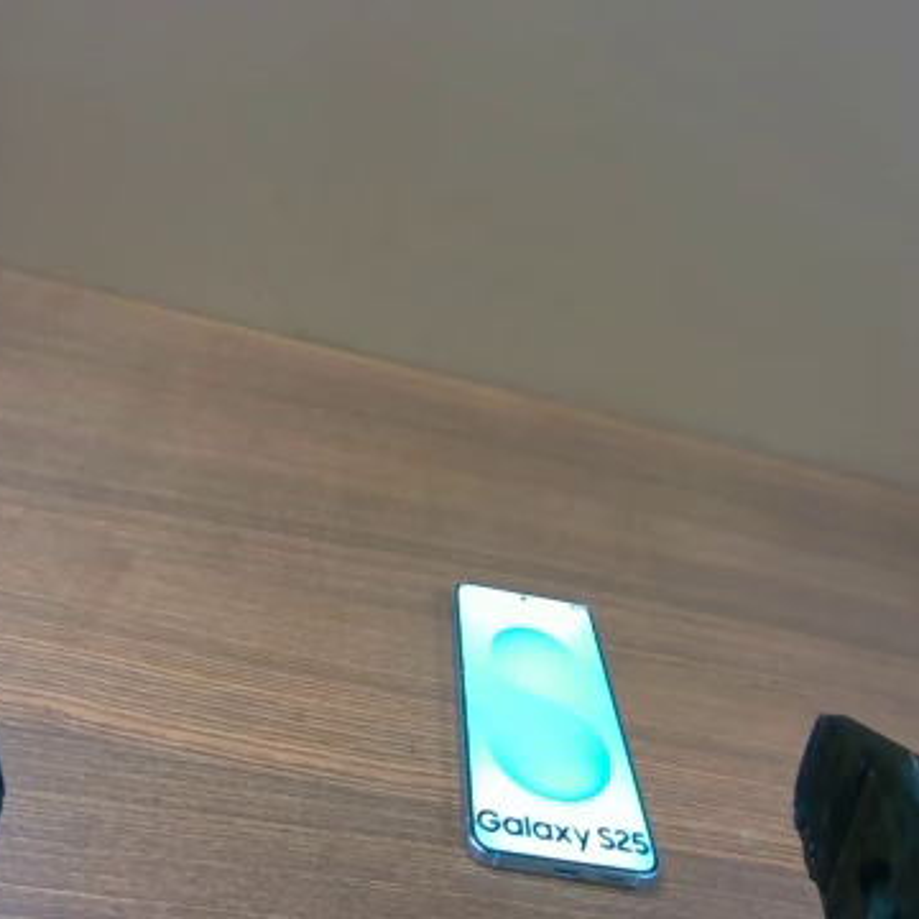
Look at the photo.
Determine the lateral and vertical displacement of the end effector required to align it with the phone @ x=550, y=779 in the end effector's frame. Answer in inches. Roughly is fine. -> 2 in right and 7 in down
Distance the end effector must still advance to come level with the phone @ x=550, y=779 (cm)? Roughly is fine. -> 16 cm
